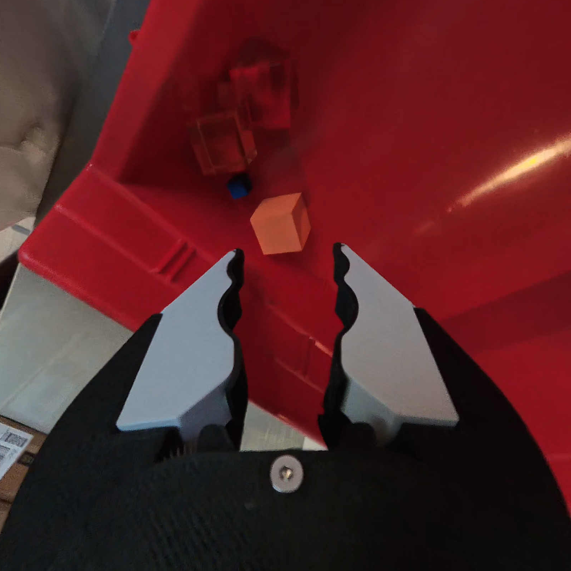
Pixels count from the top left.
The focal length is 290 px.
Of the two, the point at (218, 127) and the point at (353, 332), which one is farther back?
point at (218, 127)
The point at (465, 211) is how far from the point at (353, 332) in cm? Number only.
12.3
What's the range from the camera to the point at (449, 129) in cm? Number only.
13.4
